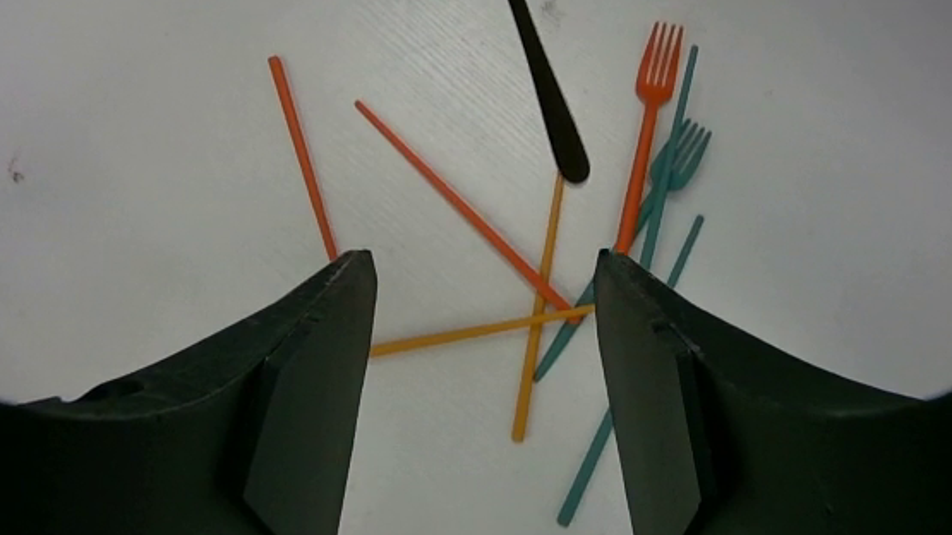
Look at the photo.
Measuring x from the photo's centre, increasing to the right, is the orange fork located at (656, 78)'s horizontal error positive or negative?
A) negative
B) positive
B)
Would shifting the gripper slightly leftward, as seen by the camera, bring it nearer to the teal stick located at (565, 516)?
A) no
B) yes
A)
